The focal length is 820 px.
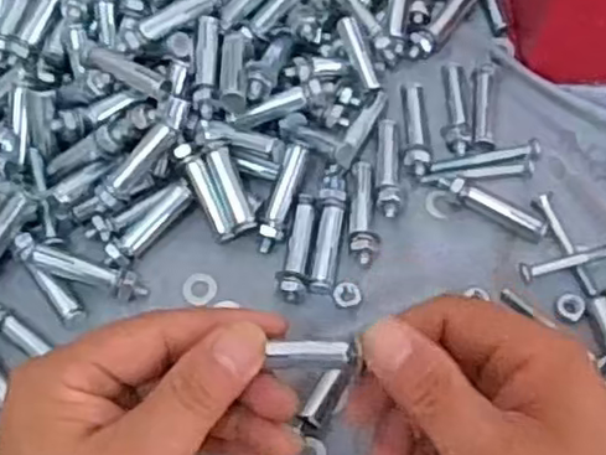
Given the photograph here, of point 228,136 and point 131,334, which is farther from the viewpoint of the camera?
point 228,136

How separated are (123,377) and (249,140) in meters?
0.156

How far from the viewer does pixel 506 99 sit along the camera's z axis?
1.434 feet

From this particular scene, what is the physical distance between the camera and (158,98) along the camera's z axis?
40.6cm

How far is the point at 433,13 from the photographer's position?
45.4 cm

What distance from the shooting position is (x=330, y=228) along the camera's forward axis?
15.63 inches

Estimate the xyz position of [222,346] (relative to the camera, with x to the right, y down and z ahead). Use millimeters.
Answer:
(-28, 41, 283)

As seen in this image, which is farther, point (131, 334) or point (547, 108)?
point (547, 108)

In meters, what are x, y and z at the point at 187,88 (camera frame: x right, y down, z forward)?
(-0.056, -0.067, 0.411)

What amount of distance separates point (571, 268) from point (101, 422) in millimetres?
234

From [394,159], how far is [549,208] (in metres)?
0.080

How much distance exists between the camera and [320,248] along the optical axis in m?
0.393

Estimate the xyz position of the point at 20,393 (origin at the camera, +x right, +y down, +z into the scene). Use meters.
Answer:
(-0.094, 0.056, 0.275)

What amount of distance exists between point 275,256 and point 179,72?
0.102 meters

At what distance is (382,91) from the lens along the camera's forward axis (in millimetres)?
439

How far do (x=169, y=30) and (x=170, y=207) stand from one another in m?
0.090

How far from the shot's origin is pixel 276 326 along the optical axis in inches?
11.85

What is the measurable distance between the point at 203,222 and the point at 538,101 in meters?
0.185

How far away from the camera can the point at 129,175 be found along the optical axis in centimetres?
39.5

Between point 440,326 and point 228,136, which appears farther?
point 228,136

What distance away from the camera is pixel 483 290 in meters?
0.389
